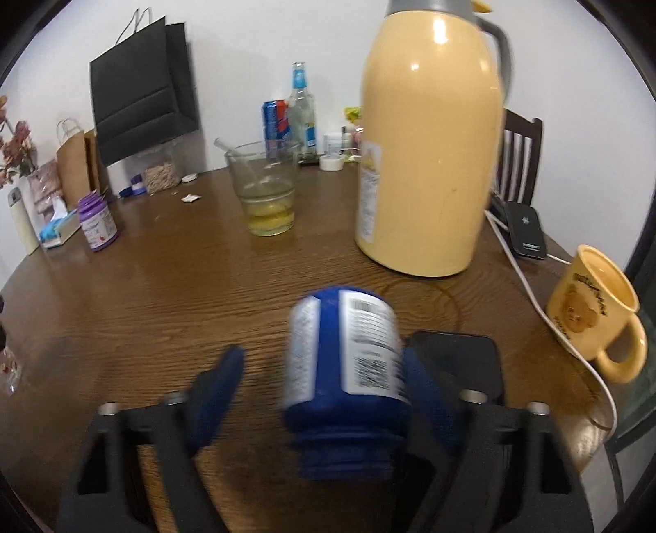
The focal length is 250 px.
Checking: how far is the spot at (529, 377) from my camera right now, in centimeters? Approx. 13.9 centimeters.
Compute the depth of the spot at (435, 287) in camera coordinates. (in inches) Approx. 8.8 inches.
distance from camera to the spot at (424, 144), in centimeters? Approx. 15.8 centimeters.
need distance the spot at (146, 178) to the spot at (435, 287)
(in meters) Approx. 0.659 meters.
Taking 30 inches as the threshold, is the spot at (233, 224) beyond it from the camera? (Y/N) N.
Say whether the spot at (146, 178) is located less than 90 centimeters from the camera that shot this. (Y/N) Y.
